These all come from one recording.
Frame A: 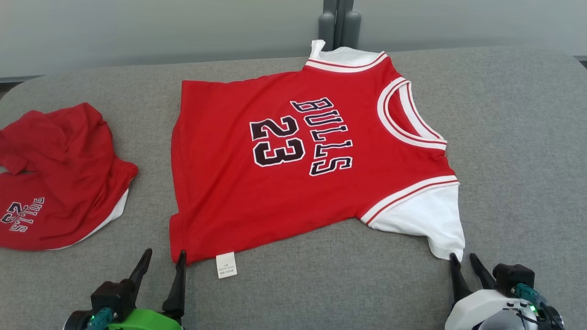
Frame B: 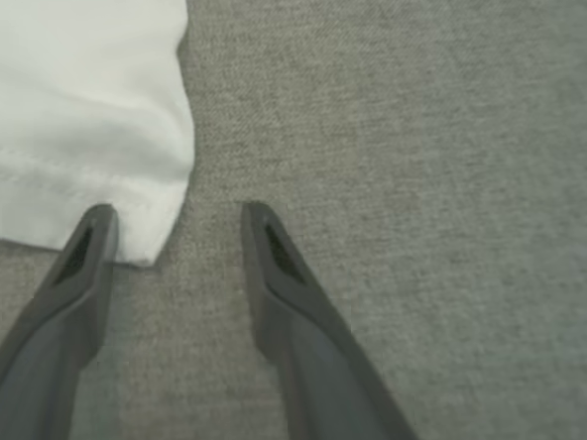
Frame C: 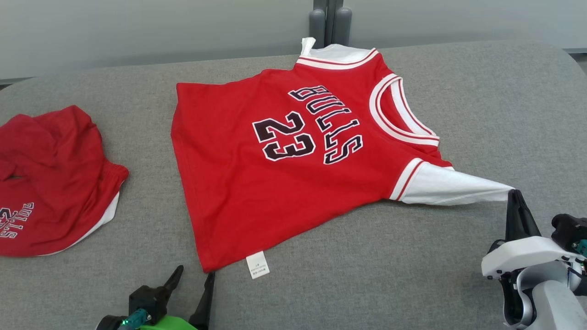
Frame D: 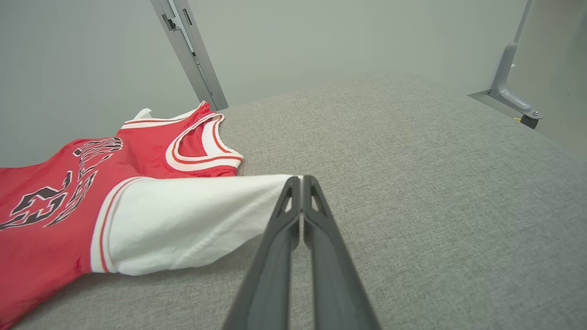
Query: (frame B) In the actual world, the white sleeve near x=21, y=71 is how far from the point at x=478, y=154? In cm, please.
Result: The distance is about 10.1 cm.
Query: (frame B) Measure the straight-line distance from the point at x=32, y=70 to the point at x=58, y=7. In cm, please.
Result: That's roughly 1.9 cm.
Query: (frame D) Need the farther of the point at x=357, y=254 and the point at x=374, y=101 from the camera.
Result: Looks like the point at x=374, y=101.
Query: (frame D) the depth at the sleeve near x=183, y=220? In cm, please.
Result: It's roughly 12.4 cm from the lens.
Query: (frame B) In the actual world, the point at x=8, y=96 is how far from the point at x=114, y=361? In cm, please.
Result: ~5.9 cm
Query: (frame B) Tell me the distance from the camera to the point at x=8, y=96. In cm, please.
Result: Estimated at 9.1 cm.
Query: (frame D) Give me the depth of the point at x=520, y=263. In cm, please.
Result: Roughly 13.2 cm.
